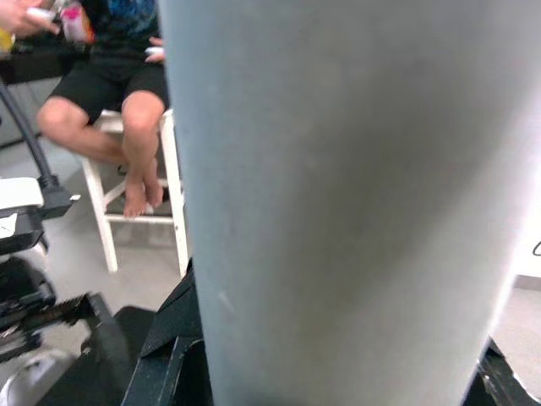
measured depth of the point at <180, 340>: 7 cm
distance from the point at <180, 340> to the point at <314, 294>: 3 cm
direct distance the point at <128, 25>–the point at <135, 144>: 37 cm
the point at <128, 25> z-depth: 103 cm
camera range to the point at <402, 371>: 6 cm
